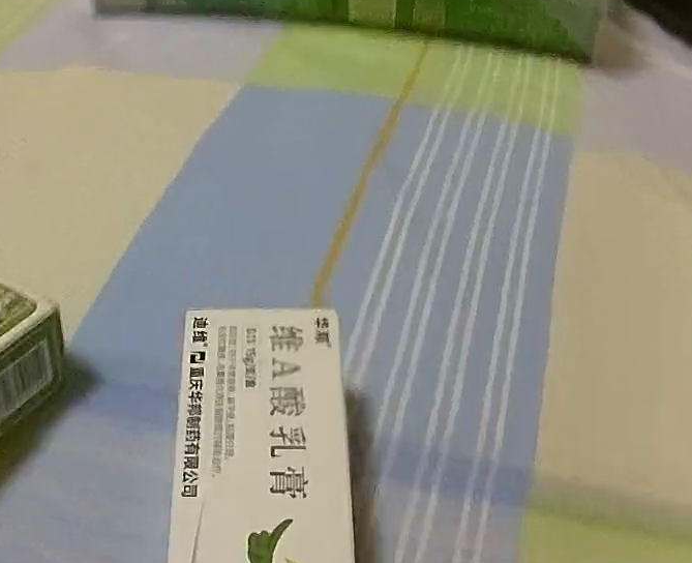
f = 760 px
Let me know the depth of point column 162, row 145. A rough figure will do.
30 cm

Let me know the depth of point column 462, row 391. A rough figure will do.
22 cm

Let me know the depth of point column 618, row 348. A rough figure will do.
23 cm

